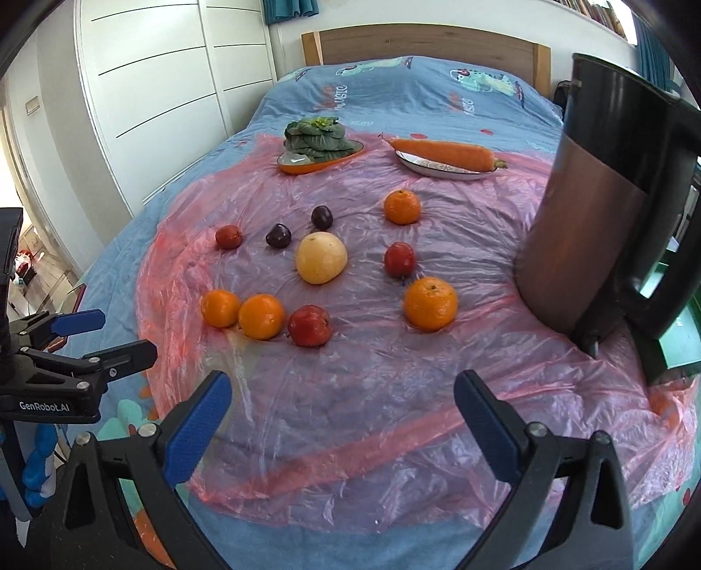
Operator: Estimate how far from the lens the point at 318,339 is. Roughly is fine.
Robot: 21 centimeters.
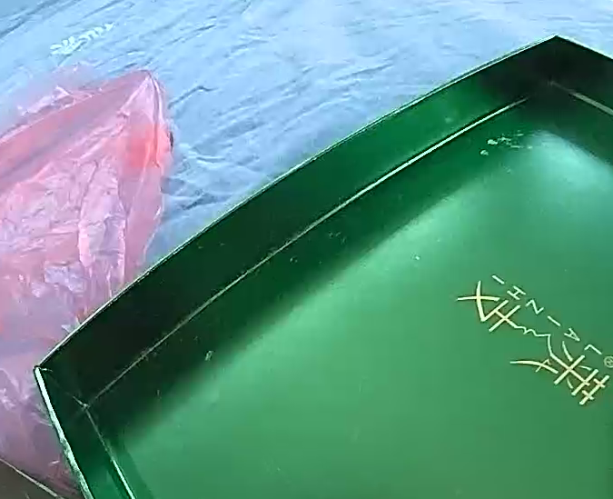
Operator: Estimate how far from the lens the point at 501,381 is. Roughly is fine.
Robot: 17 centimeters.
